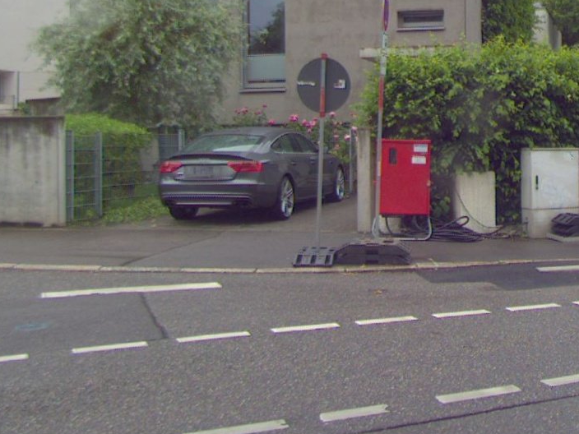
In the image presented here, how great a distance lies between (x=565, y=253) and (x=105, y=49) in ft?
31.4

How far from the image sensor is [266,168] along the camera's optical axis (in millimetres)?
12253

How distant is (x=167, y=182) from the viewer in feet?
40.8

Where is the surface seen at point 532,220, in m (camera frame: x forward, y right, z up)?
(10.94, 3.34, -0.08)

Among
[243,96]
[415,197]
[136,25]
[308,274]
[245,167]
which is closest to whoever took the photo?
[308,274]

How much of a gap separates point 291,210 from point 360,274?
4.82 metres

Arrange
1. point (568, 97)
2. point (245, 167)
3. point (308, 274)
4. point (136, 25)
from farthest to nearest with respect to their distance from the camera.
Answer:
1. point (136, 25)
2. point (245, 167)
3. point (568, 97)
4. point (308, 274)

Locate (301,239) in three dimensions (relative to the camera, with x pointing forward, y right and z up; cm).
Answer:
(1039, 17, -27)

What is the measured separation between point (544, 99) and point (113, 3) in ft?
26.1

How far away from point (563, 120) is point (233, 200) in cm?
495

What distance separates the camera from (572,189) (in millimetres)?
11021

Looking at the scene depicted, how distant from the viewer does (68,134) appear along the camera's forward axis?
13.4 meters

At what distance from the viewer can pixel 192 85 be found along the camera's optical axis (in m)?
16.2

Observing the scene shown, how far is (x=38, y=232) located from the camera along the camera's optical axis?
1167cm

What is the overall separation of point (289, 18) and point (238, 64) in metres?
1.64

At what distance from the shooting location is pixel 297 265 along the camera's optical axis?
8.84 m

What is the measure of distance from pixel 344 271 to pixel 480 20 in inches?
515

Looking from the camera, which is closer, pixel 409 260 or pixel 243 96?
pixel 409 260

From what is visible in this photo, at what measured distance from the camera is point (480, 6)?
785 inches

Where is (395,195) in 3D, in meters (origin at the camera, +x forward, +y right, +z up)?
(10.72, 1.38, 0.27)

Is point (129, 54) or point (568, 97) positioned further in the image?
point (129, 54)

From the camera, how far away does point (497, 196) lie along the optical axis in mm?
11335

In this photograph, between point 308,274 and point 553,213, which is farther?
point 553,213
